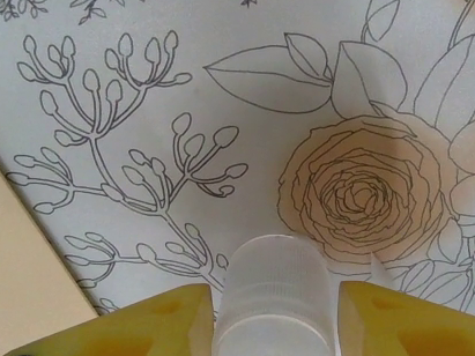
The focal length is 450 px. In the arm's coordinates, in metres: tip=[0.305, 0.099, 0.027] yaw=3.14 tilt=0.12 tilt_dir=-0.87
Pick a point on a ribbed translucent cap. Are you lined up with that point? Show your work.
Ribbed translucent cap: at (273, 340)
Where the gripper would land: (276, 304)
Gap right in the picture ≈ 0.000 m
Gap up in the picture ≈ 0.000 m
Picture right, in the arm's axes = (cos(yaw), sin(yaw)) = (cos(3.14), sin(3.14)) = (-1.000, 0.002)
Picture up, in the arm's axes = (-sin(yaw), cos(yaw)) = (-0.002, -1.000)
Move = gap right * picture right + gap up * picture up = 0.000 * (-1.000, 0.002) + 0.000 * (-0.002, -1.000) = (0.000, 0.000) m
Target = tip + move = (0.305, 0.099) + (0.000, 0.000) = (0.305, 0.099) m
Distance to move = sqrt(0.000^2 + 0.000^2) = 0.000 m
Lined up (within 0.02 m)? 0.000 < 0.02, so yes
